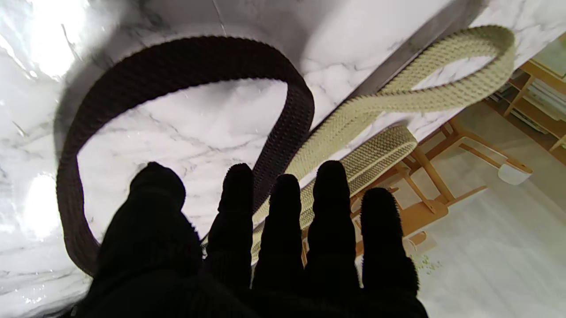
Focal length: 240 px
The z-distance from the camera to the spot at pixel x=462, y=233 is 53.7 centimeters.
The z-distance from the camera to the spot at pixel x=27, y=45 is 10.0 centimeters.
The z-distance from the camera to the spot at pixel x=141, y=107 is 14.8 centimeters.
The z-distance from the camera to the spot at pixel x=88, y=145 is 15.3 centimeters.
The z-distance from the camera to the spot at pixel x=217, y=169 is 23.8 centimeters.
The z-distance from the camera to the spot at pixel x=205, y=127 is 18.6 centimeters.
